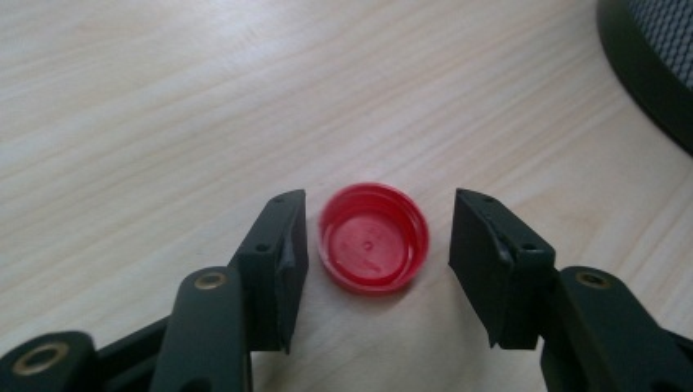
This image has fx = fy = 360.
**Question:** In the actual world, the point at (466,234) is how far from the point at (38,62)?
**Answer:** Around 16.6 cm, point to point.

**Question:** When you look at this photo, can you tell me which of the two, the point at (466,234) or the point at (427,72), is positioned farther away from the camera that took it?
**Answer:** It's the point at (427,72).

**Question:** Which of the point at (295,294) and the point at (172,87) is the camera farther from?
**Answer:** The point at (172,87) is the farther one.

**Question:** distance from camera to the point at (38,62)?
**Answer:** Looks like 13.5 cm.

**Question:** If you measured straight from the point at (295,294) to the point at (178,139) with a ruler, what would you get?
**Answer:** Close to 7.8 cm.

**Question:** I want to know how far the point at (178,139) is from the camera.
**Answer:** The depth is 12.5 cm.

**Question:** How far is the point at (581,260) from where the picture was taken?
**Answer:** I'd estimate 11.9 cm.

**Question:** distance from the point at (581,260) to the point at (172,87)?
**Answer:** I'd say 16.0 cm.

